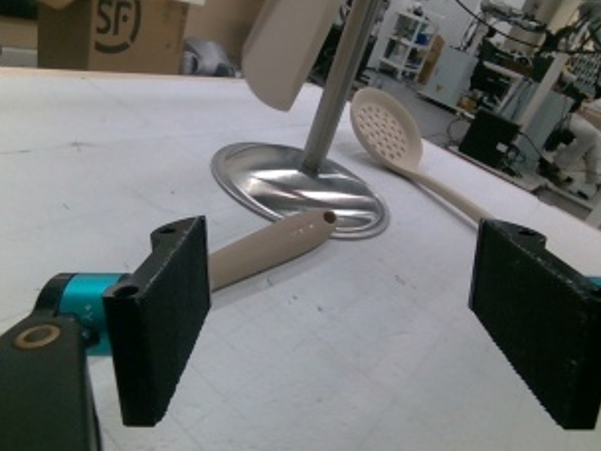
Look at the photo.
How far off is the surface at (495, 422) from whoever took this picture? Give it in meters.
0.20
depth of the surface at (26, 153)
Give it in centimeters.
26
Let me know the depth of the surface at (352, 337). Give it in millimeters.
214
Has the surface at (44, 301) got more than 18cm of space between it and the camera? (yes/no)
No.
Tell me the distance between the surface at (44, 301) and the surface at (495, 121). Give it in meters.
2.93
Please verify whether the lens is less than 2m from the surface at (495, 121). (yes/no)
No.
